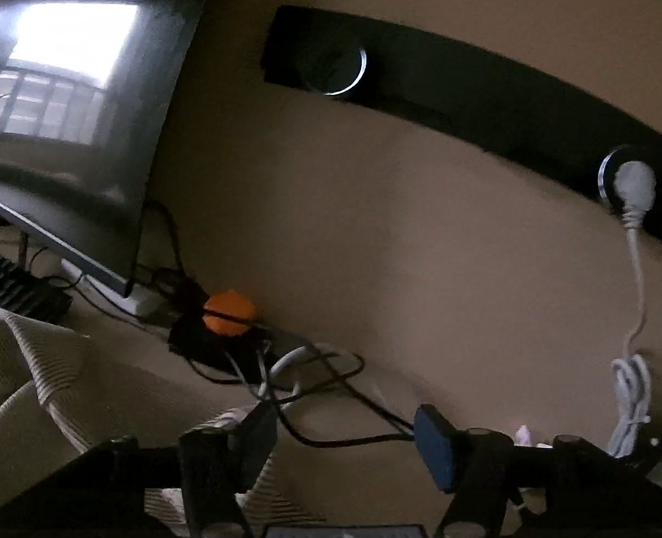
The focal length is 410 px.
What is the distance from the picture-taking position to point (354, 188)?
0.393 m

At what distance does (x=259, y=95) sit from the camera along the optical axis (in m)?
0.407

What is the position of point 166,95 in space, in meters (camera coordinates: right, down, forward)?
(-0.144, -0.156, 0.319)

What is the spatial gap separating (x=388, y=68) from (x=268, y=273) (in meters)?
0.252

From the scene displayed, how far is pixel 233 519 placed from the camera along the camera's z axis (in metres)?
0.057

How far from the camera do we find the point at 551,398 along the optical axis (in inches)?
13.85

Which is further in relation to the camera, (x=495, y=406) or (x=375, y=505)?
(x=495, y=406)

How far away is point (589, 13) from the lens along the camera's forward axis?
0.847 ft

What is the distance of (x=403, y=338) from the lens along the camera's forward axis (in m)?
0.409

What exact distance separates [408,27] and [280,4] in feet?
0.474

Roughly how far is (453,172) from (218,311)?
28.2 centimetres

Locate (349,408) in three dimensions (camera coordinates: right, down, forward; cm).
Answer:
(2.0, 15.2, 43.0)

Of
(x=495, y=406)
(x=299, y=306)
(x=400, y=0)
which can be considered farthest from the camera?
(x=299, y=306)

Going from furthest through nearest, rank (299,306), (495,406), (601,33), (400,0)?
(299,306) → (495,406) → (400,0) → (601,33)

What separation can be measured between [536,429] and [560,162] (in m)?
0.266

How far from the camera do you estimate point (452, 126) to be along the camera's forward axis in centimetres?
33.2

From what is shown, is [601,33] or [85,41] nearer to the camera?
[601,33]

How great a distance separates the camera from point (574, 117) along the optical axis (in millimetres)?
283

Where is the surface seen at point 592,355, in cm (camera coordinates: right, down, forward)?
(24.8, 7.5, 32.5)

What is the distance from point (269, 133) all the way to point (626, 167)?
339 millimetres

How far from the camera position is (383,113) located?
14.25 inches

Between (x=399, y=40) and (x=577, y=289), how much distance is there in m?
0.276

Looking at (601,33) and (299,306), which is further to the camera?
(299,306)
